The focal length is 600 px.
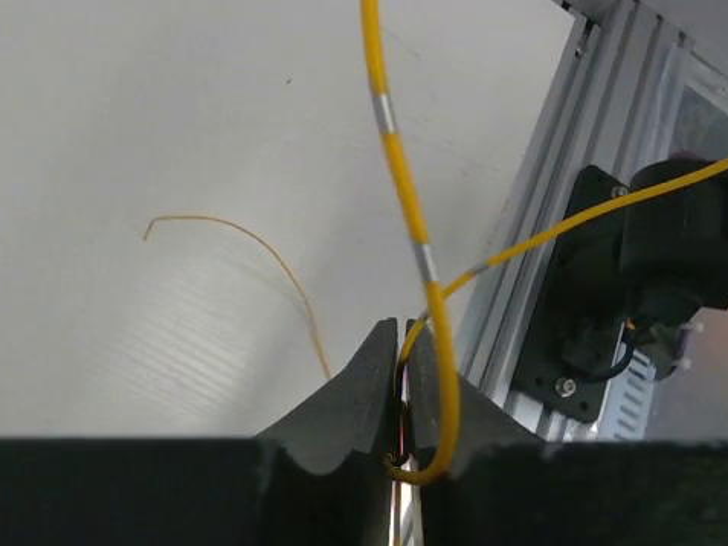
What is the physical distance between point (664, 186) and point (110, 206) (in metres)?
0.32

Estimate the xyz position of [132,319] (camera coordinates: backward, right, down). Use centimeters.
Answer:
(-34.4, -12.9, 2.6)

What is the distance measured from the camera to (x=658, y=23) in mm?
556

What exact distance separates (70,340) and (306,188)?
16.5 cm

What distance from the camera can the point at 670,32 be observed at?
1.822 ft

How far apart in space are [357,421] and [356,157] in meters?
0.35

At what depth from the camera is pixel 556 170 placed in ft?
1.56

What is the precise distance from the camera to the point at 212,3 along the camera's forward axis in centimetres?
41.3

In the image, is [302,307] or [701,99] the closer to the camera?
[302,307]

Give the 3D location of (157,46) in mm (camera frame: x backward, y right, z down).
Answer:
(-391, -132, -146)

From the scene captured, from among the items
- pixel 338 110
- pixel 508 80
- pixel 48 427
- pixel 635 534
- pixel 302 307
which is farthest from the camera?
pixel 508 80

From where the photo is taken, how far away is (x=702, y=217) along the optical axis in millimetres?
318

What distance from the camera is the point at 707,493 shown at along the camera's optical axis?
31 millimetres

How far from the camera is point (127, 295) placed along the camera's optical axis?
0.35 m

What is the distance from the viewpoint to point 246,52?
0.41 metres

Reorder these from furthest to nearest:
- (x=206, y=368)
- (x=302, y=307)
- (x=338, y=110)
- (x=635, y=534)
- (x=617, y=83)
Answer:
(x=617, y=83)
(x=338, y=110)
(x=302, y=307)
(x=206, y=368)
(x=635, y=534)

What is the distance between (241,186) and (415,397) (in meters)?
0.31

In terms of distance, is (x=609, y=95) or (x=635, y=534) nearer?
(x=635, y=534)

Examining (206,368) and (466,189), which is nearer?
(206,368)

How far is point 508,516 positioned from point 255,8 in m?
0.45

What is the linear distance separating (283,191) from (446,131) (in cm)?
13.9

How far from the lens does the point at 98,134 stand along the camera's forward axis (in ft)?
1.20

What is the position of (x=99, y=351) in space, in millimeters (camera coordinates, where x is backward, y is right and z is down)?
(-335, -143, 43)
